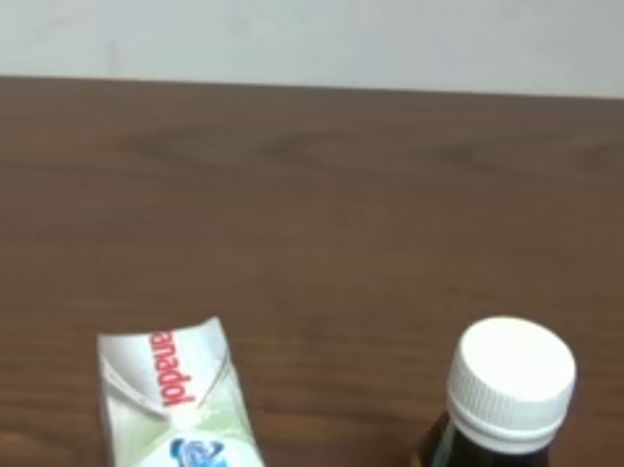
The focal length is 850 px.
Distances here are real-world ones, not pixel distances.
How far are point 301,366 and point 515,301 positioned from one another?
11.8 cm

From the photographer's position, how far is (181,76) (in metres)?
0.61

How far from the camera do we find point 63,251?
0.43 meters

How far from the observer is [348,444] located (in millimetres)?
332

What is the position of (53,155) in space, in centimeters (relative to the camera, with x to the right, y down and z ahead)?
(-15.6, -4.7, 51.0)

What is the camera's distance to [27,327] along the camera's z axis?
1.235ft

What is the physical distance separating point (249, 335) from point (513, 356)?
191 mm

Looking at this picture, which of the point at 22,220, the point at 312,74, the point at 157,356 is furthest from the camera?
the point at 312,74

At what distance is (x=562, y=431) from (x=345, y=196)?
0.646 ft

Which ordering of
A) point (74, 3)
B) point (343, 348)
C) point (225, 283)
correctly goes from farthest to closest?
point (74, 3), point (225, 283), point (343, 348)

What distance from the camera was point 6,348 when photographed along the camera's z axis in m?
0.36

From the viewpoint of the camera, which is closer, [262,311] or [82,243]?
[262,311]

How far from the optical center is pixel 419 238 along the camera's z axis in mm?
460

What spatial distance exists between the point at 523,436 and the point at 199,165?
1.118ft

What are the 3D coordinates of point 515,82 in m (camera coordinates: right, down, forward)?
(0.151, -0.113, 0.627)

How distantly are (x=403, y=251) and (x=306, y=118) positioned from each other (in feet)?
0.54

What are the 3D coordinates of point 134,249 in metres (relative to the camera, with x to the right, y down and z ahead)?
(-0.091, 0.008, 0.434)

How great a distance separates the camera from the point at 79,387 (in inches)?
13.68

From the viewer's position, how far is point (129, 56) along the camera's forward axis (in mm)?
595

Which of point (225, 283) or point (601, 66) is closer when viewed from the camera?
point (225, 283)

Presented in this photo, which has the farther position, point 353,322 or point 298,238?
point 298,238

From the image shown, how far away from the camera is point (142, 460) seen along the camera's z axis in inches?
10.91

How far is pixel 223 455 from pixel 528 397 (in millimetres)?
117
